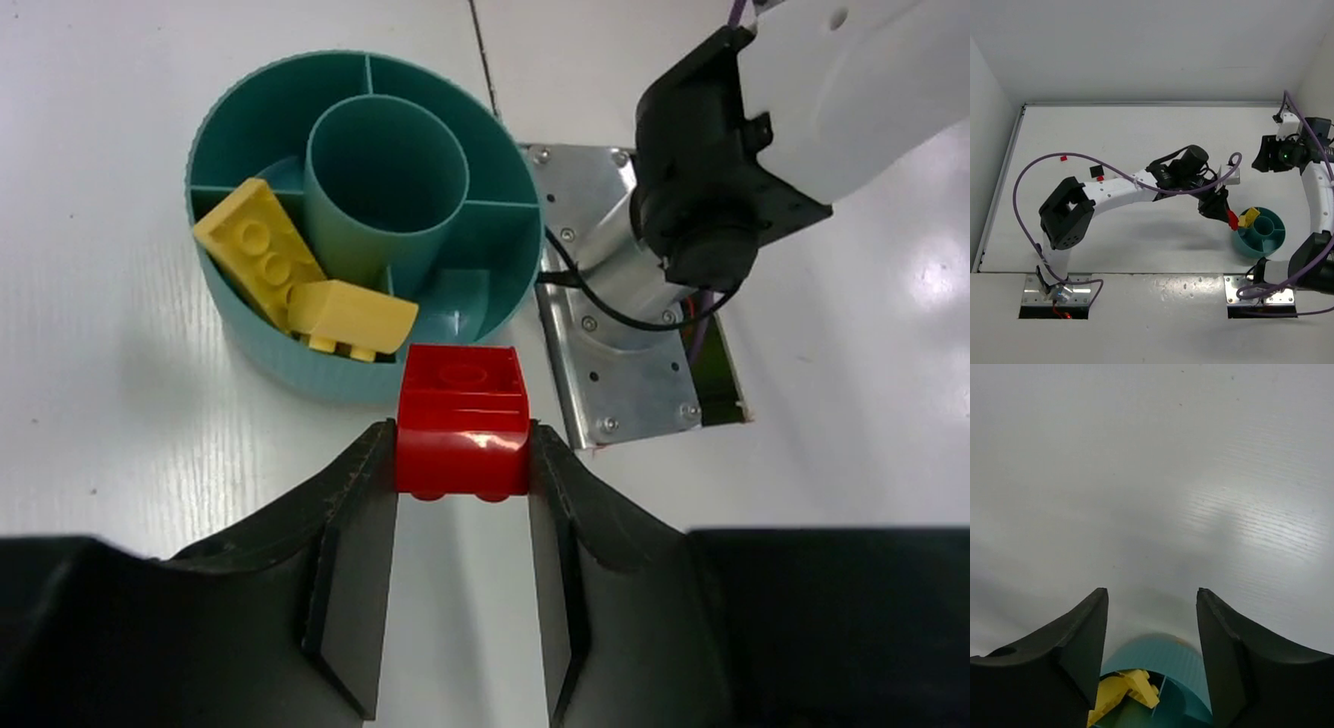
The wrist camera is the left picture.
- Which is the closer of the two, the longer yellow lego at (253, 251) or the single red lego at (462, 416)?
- The single red lego.
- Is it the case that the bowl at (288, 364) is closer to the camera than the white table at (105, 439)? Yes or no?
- Yes.
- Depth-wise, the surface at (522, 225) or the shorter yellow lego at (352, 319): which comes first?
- The shorter yellow lego at (352, 319).
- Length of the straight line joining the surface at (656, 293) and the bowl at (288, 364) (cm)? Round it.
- About 19 centimeters.
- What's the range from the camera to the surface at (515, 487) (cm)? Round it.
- About 14 centimeters.
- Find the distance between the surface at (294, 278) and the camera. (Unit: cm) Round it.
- About 24 centimeters.
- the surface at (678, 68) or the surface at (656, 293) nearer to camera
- The surface at (678, 68).
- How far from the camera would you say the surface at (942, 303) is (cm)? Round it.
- About 50 centimeters.
